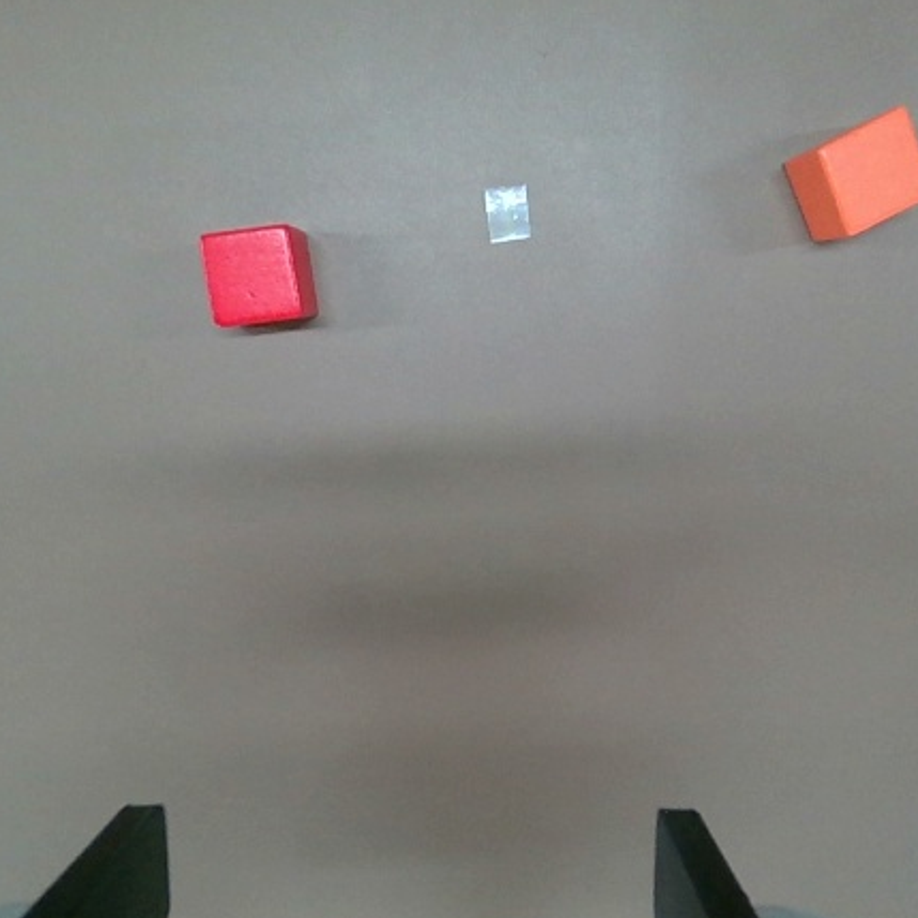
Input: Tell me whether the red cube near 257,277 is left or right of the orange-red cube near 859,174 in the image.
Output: left
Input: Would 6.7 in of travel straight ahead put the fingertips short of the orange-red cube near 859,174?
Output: Yes
